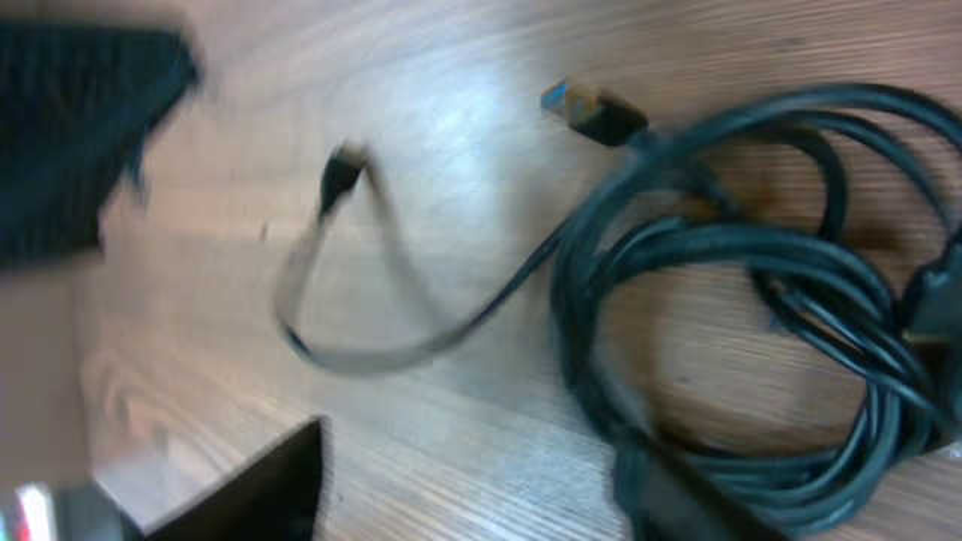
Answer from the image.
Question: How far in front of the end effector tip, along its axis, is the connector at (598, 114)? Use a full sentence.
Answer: The along-axis distance from the fingertips to the connector at (598, 114) works out to 5.5 in.

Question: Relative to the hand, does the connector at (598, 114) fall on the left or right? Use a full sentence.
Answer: Relative to the gripper, the connector at (598, 114) is on the right.

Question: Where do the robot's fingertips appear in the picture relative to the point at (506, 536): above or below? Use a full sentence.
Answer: The robot's fingertips appear above the point at (506, 536) in the picture.

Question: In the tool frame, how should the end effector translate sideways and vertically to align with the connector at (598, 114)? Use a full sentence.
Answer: The sideways and vertical offset from the gripper's axis to the connector at (598, 114) is 2.0 in right and 1.8 in up.

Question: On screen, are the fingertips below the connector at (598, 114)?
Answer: Yes.

